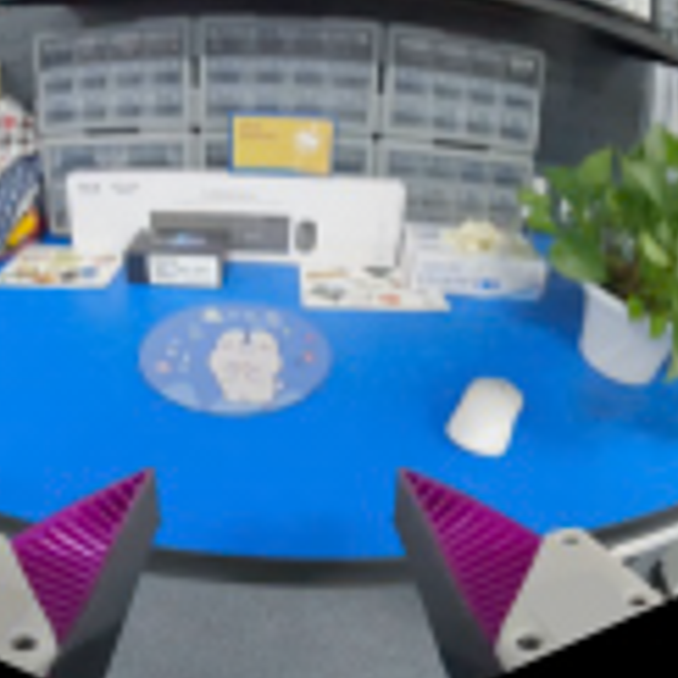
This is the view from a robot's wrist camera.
1. From this vantage point, how far off is the white mouse? Not visible? Then just say "none".
45.2 cm.
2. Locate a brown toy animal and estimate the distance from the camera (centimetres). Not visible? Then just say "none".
none
